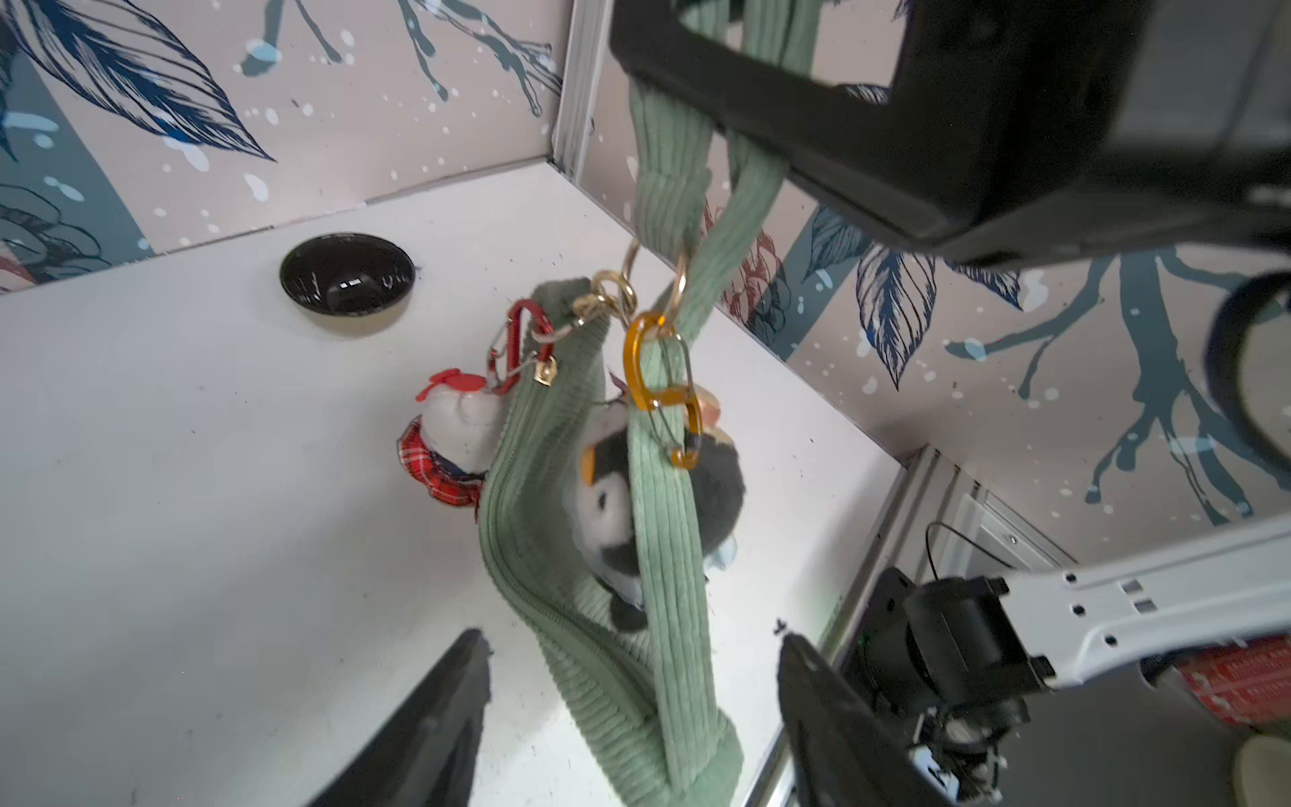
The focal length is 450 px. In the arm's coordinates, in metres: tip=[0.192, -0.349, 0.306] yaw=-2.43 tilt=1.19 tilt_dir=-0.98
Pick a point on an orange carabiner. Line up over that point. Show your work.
Orange carabiner: pixel (635, 378)
Where the gripper would land: (516, 757)
Error right in the picture ≈ -0.007 m (measured in the arm's xy plane; from this camera angle, the point appears right of the landing spot)
Error up in the picture ≈ 0.051 m
Picture right, in the arm's axes = (cos(yaw), sin(yaw)) = (cos(-2.43), sin(-2.43)) = (-0.757, -0.653)
Picture up, in the arm's axes = (-sin(yaw), cos(yaw)) = (0.653, -0.757)
Move = error right * picture right + error up * picture up = -0.007 * (-0.757, -0.653) + 0.051 * (0.653, -0.757) = (0.039, -0.034) m
Target = tip + move = (0.192, -0.349) + (0.039, -0.034) = (0.231, -0.383) m
Length of the move = sqrt(0.039^2 + (-0.034)^2) = 0.052 m
Lined up before moving (within 0.02 m)? 0.052 >= 0.02, so no
